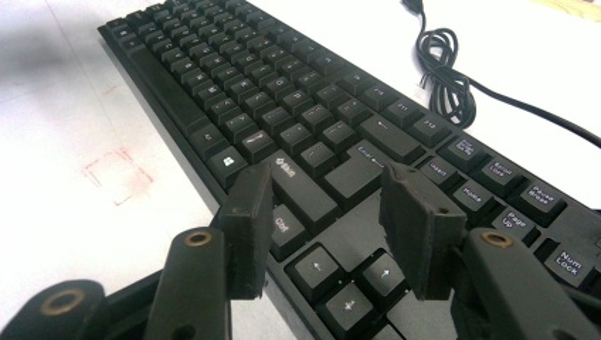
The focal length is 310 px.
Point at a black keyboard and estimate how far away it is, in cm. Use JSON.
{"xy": [257, 97], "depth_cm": 19.2}
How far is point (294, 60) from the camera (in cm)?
21.8
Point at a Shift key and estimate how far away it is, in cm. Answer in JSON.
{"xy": [299, 191], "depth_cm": 14.7}
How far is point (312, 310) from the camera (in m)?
0.118
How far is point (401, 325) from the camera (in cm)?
11.2
